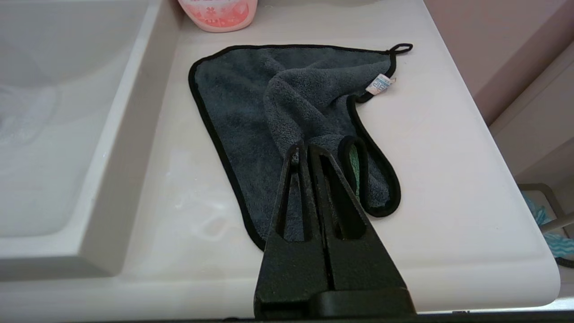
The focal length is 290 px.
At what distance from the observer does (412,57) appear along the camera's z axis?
14.24 inches

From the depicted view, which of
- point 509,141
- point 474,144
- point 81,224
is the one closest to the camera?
point 81,224

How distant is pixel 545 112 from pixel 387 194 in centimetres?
50.6

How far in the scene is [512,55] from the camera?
53.1cm

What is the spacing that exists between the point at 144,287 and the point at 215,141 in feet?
0.500

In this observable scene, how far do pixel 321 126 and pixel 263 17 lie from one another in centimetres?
21.2

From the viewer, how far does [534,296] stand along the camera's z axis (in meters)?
0.238

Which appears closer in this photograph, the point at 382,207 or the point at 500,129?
the point at 382,207

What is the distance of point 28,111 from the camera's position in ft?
1.350

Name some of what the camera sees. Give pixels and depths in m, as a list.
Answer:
- counter (448,179): 0.282 m
- towel (287,112): 0.288 m

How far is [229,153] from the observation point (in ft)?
0.994

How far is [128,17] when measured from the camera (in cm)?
35.1

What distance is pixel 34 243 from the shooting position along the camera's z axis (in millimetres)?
203

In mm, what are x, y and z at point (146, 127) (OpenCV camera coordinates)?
(-153, -38, 309)

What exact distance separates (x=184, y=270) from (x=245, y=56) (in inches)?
10.05

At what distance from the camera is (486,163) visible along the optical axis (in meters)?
0.289

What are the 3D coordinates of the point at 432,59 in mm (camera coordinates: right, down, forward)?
(181, -130, 360)

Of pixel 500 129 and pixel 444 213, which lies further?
pixel 500 129
